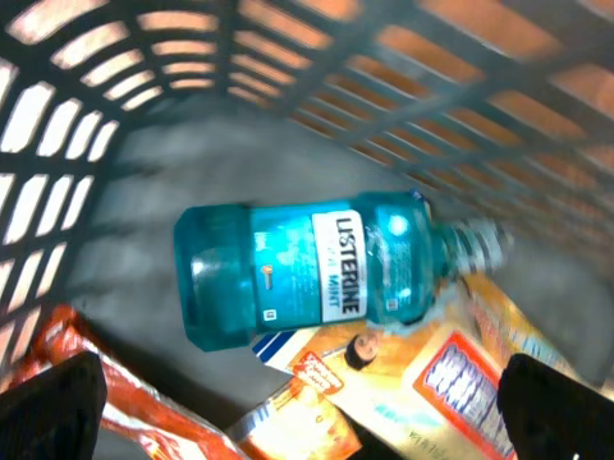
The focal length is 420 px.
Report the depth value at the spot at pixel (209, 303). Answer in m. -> about 0.192 m
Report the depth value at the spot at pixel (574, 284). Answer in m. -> about 0.289 m
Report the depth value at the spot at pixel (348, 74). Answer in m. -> about 0.140 m
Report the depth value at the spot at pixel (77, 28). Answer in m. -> about 0.116 m
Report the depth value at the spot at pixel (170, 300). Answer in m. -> about 0.235 m
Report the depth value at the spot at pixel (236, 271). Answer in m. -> about 0.193 m
